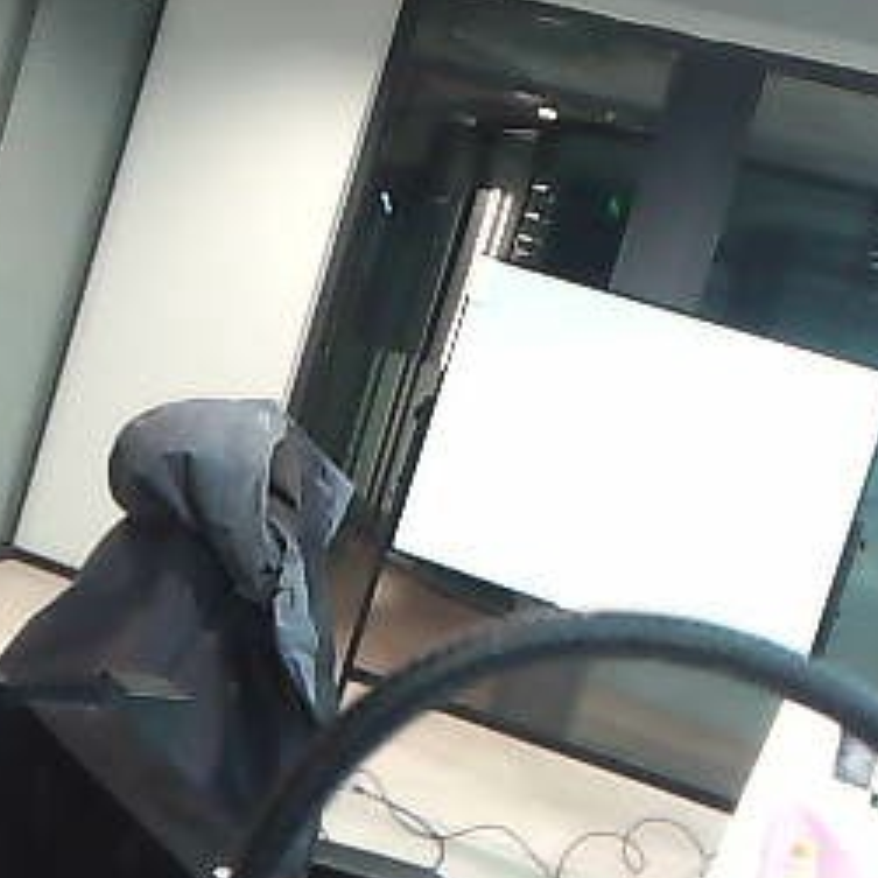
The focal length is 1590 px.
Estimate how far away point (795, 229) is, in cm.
450.2
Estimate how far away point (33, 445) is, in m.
4.984
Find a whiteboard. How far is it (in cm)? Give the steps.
Location: (641, 459)
Opposite edges: (436, 407), (846, 524)
Size in pixels = sqrt((846 - 436)^2 + (524 - 407)^2) = 426 px
True size: about 80.1 cm
Depth = focal length * true size / size in pixels = 1590 * 80.1 / 426 = 299.0 cm
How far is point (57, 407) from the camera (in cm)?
500.0
